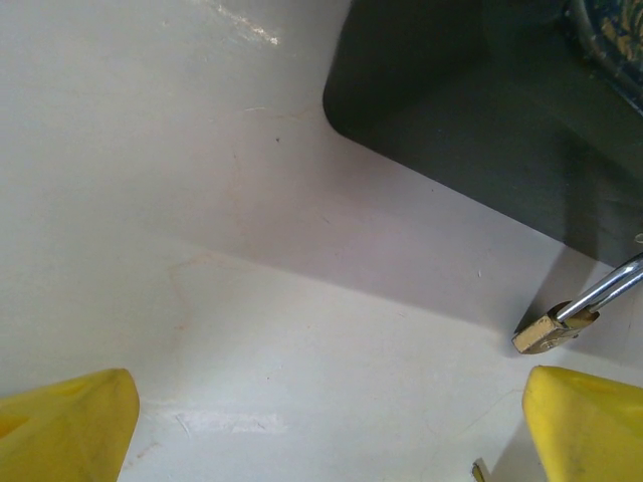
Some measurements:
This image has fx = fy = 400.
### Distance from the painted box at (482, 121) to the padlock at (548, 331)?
11.2 cm

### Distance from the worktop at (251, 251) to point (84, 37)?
7.4 cm

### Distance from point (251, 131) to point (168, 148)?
2.6 cm

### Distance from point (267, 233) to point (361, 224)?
3.6 cm

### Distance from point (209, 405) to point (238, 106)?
9.5 cm

